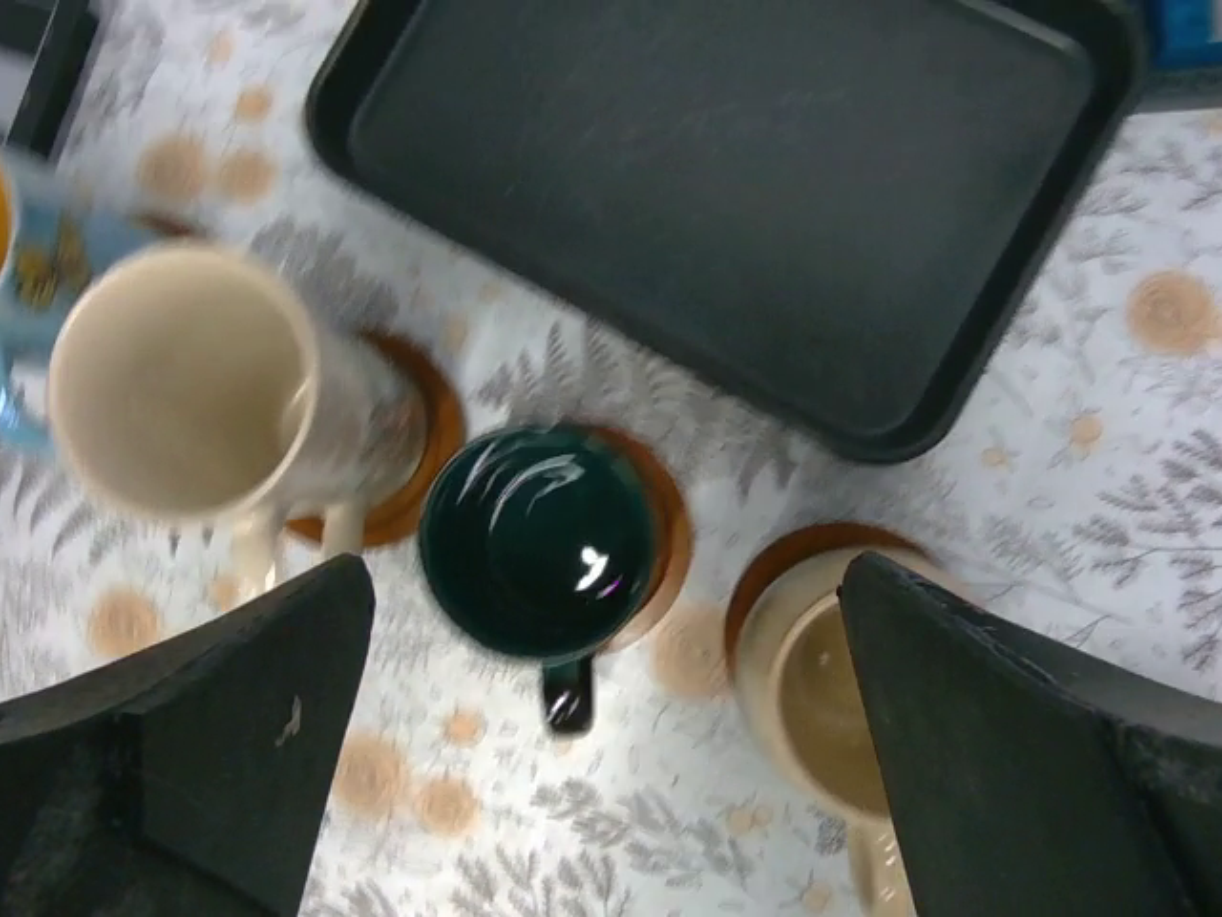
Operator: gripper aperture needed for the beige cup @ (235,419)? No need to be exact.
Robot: about 83 millimeters
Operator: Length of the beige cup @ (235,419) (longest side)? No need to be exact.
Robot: about 132 millimeters
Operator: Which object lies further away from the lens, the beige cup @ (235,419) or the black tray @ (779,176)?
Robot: the black tray
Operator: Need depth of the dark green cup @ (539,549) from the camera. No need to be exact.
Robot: about 383 millimeters
